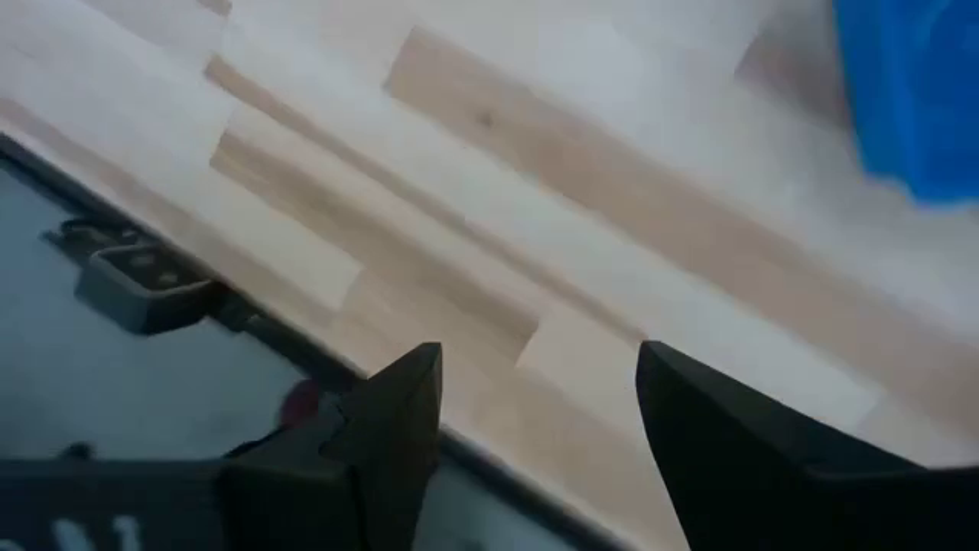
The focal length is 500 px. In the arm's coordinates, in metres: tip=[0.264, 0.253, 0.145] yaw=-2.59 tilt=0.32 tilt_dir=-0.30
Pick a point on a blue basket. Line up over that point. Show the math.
Blue basket: pixel (909, 39)
Where the gripper would land: (579, 278)
Gap right in the picture: about 0.143 m
Gap up in the picture: about 0.110 m
Picture right, in the arm's axes = (cos(yaw), sin(yaw)) = (cos(-2.59), sin(-2.59)) = (-0.852, -0.524)
Picture up, in the arm's axes = (-sin(yaw), cos(yaw)) = (0.524, -0.852)
Move = gap right * picture right + gap up * picture up = 0.143 * (-0.852, -0.524) + 0.110 * (0.524, -0.852) = (-0.064, -0.169) m
New position = tip + move = (0.264, 0.253) + (-0.064, -0.169) = (0.200, 0.084) m
Distance to move = sqrt((-0.064)^2 + (-0.169)^2) = 0.181 m
Lined up already (within 0.02 m)? 0.181 >= 0.02, so no
